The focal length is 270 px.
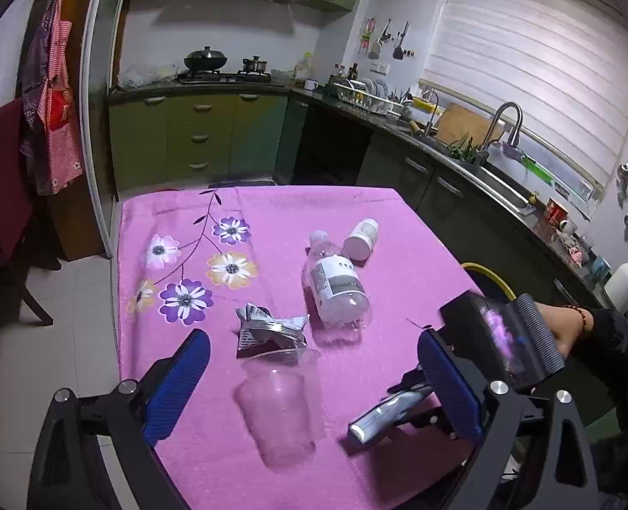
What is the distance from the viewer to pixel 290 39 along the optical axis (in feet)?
5.755

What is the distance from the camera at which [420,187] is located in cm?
104.3

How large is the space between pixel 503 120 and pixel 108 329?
7.469ft

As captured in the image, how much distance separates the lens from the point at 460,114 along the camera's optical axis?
1.237m

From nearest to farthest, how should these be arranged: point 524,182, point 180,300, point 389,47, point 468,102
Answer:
point 180,300 → point 524,182 → point 468,102 → point 389,47

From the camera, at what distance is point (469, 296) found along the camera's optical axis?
18.1 cm

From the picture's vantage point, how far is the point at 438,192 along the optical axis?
978 millimetres

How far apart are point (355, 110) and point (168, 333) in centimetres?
152.2

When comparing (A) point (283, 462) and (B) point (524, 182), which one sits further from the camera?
(B) point (524, 182)

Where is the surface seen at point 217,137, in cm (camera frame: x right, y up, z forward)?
(-66.5, 81.6, 161.9)

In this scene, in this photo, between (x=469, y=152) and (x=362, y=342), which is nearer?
(x=362, y=342)

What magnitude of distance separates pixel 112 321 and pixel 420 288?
119.1 cm

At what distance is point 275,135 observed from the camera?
184.6 centimetres

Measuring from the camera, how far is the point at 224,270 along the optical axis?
35.9 centimetres

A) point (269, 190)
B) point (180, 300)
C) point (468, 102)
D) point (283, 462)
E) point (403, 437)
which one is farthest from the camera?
point (468, 102)

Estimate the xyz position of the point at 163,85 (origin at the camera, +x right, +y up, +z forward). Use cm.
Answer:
(-94.7, 107.5, 121.7)

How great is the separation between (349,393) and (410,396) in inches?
2.70

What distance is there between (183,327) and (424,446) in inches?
12.35

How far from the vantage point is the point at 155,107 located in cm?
123.0

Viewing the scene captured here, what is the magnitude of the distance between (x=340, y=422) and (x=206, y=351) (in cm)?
20.0

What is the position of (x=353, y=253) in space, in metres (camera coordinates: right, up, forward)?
(0.065, 0.002, 0.437)

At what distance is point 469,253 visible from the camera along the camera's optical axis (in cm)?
91.4
